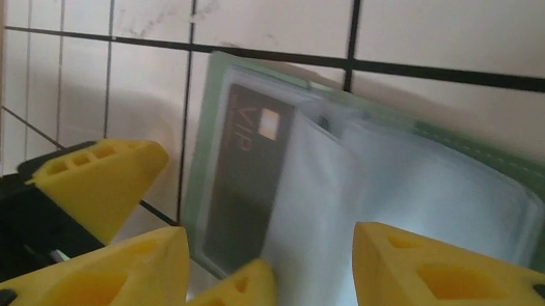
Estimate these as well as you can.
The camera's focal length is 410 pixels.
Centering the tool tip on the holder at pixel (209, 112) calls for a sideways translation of 2.7 centimeters to the left.
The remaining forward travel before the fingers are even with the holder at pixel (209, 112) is 10.7 centimeters.
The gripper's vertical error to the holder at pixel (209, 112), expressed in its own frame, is 2.4 centimeters down.
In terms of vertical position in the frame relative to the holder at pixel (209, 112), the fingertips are further down.
